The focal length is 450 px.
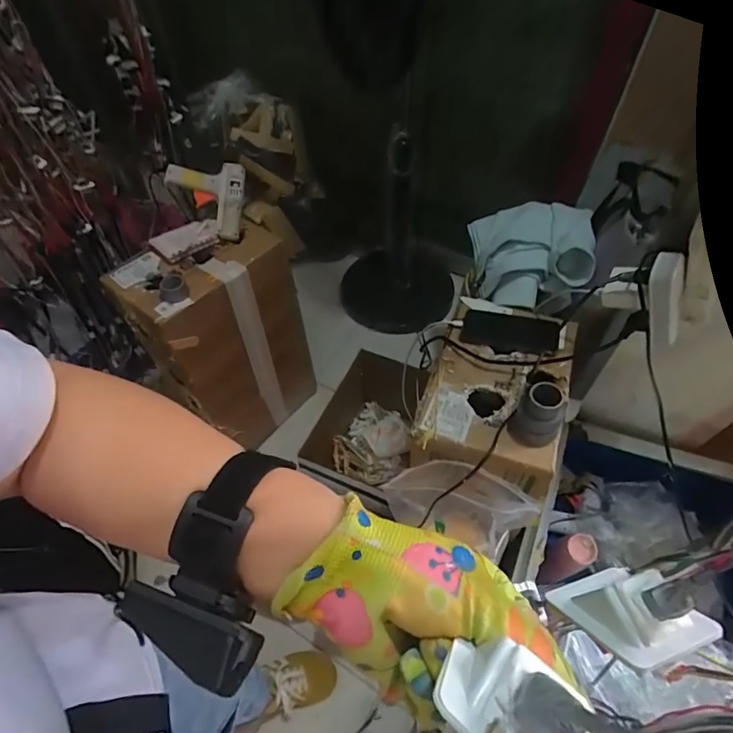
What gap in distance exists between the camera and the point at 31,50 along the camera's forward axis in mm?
881

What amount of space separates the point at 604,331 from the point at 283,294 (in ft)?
2.222

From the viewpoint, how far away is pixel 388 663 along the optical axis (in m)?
0.209

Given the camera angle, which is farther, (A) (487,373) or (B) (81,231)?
(B) (81,231)

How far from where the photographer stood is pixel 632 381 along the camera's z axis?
0.919m

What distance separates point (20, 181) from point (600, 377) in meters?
1.248

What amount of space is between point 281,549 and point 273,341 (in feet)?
3.177

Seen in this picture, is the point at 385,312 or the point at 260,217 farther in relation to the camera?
the point at 385,312

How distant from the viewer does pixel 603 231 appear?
884 millimetres

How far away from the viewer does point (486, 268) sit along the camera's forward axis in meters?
1.010

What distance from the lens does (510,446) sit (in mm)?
678

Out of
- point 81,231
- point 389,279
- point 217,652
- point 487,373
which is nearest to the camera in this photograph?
point 217,652

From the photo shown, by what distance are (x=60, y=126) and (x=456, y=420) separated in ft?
3.418

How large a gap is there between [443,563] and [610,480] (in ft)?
3.464

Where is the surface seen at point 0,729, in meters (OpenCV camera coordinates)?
(-0.155, 0.154, 0.190)

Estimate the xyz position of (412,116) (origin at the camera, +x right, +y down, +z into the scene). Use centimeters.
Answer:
(12.7, -68.7, 123.0)

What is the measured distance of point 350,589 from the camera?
8.06 inches

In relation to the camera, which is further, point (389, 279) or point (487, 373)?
point (389, 279)

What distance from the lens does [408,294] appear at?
1935 mm

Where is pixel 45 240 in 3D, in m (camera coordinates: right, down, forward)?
(-0.719, -0.282, 1.004)

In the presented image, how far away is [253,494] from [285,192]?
1685 mm

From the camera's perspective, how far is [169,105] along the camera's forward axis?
3.912 ft

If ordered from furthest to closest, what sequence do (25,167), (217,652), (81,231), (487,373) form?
(81,231), (25,167), (487,373), (217,652)
